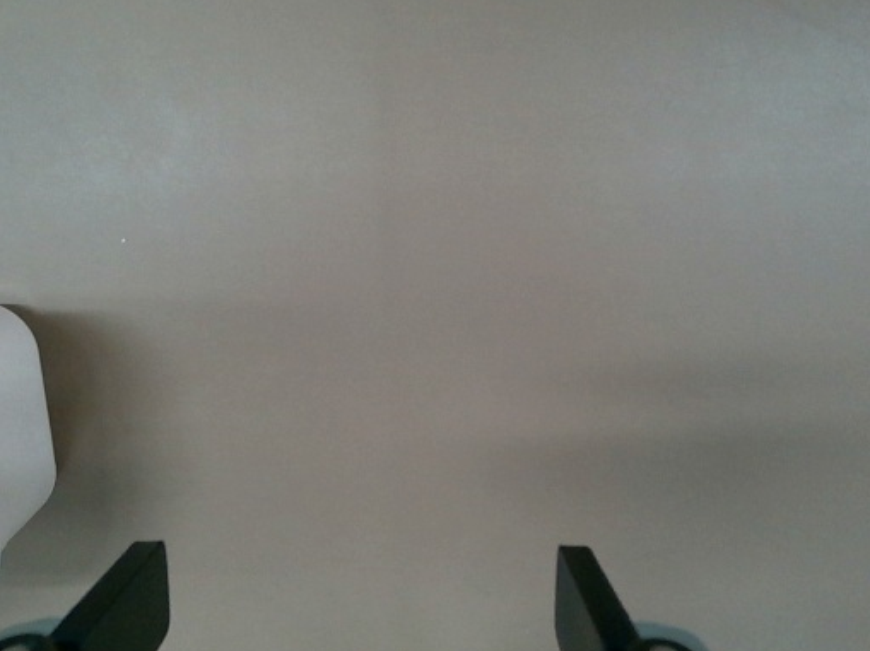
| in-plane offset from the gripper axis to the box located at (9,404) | Left: 0.293 m, down: 0.041 m |
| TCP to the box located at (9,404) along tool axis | 0.335 m |
